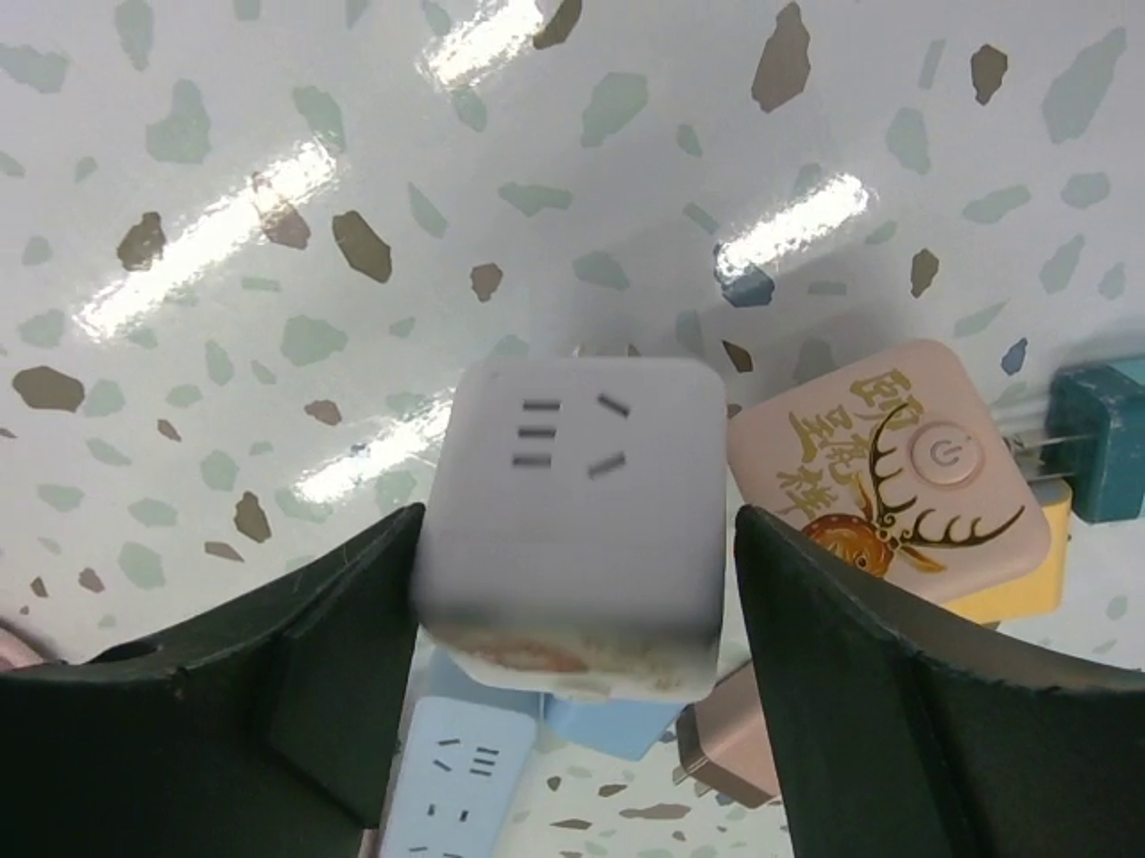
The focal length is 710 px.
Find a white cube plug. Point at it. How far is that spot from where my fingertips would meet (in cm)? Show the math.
Where the fingertips would meet: at (580, 524), depth ≈ 14.9 cm
White cube plug: at (576, 510), depth ≈ 12.9 cm
Forward = object depth − fingertip depth = 12.9 − 14.9 = -2.0 cm
Right of the fingertips ≈ 0.0 cm
Down from the fingertips ≈ -0.5 cm
Distance = √(forward² + right² + down²) = √((-2.0)² + 0.0² + (-0.5)²) = 2.1 cm
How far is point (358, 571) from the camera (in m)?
0.107
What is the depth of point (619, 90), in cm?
17.0
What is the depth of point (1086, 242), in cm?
18.6
